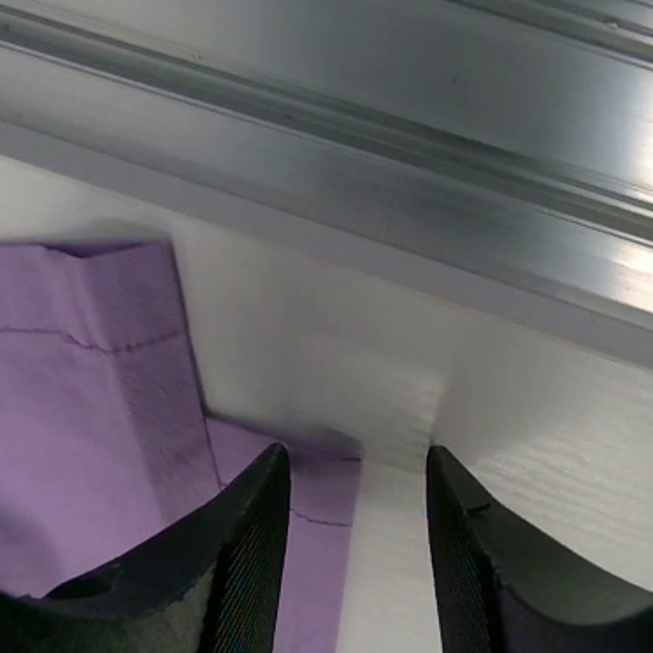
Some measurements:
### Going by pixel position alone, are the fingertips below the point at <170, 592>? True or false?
false

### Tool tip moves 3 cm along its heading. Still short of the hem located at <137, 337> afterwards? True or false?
false

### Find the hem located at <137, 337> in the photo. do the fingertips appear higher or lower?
lower

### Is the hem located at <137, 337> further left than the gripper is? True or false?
true

